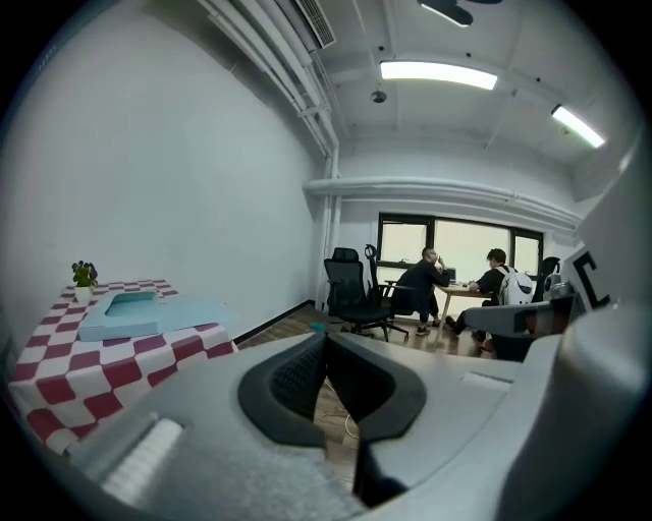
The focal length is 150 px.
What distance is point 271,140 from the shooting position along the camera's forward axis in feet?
4.665

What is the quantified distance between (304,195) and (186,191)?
1652mm

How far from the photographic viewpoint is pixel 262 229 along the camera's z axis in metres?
1.541

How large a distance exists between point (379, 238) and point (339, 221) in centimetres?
72.3

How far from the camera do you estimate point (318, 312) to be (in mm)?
2355

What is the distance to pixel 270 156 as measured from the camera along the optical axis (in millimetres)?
1468

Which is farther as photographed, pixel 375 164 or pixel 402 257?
pixel 402 257

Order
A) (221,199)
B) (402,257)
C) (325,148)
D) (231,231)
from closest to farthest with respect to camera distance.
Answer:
(221,199)
(231,231)
(325,148)
(402,257)

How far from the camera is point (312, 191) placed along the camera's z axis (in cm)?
228.3

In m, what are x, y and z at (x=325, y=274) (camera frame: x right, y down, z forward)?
(0.015, 0.208, 2.383)

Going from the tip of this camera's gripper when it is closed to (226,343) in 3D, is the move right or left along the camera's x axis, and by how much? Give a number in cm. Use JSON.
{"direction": "left", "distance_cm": 29.2}

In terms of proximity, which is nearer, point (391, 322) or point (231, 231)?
point (231, 231)

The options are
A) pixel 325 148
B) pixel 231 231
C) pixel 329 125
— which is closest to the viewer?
pixel 231 231

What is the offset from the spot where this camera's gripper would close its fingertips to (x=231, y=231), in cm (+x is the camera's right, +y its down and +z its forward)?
(-80.5, -30.7, 108.8)

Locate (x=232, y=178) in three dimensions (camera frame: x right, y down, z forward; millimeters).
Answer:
(-785, -707, 1114)

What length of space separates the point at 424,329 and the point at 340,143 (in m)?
3.152

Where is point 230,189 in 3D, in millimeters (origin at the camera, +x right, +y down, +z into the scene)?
(-793, -604, 1120)

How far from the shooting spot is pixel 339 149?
227.1 centimetres

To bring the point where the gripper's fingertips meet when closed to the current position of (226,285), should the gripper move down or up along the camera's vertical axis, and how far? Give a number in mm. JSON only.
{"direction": "down", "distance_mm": 160}

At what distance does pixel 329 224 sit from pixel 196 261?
1849 mm

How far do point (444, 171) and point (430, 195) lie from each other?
0.456m

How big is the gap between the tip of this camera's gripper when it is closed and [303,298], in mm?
2520

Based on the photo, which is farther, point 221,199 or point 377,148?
point 377,148

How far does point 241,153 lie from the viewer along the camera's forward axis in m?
1.133

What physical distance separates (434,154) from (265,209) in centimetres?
258.5

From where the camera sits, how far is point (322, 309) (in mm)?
2434

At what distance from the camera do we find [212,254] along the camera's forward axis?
41.50 inches
